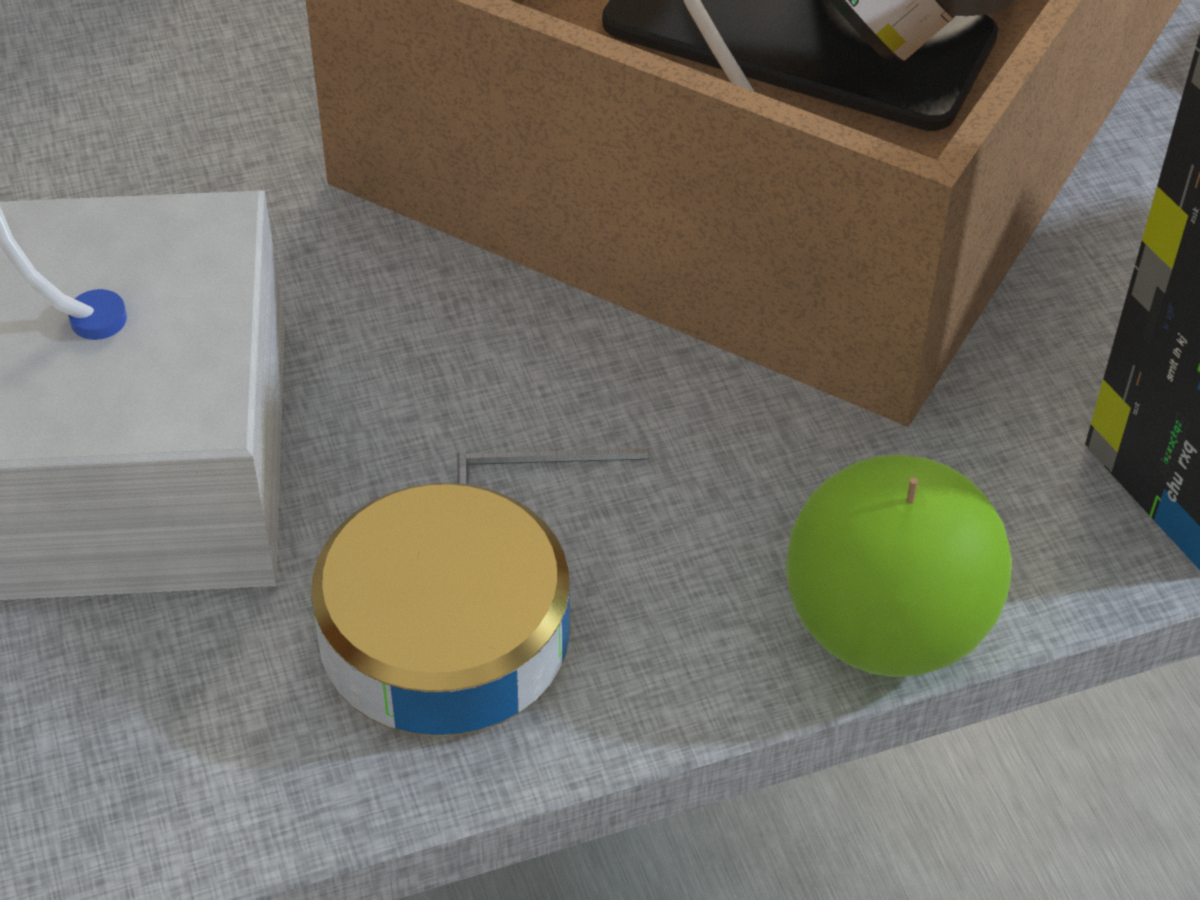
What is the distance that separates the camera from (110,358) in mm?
713

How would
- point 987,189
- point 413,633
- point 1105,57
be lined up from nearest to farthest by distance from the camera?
point 413,633 → point 987,189 → point 1105,57

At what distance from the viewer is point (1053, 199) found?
2.859 ft

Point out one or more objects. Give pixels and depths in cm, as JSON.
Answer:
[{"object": "phone", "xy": [819, 53], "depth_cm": 91.4}]

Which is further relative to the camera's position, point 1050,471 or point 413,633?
point 1050,471

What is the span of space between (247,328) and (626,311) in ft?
0.554

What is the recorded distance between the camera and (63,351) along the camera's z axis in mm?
715

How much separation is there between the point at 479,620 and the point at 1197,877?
1104 mm

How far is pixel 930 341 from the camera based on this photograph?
768mm

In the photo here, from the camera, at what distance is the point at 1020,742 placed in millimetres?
1718

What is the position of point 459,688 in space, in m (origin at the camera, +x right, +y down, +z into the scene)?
(-0.045, 0.076, 0.680)

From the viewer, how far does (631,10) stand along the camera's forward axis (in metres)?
0.932

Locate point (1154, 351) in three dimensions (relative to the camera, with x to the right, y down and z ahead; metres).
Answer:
(0.187, -0.033, 0.725)

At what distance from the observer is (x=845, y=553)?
2.232 ft

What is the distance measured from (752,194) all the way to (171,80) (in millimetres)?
296

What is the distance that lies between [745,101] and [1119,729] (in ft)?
3.668

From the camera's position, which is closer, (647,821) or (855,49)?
(647,821)

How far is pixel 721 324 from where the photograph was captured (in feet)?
2.652
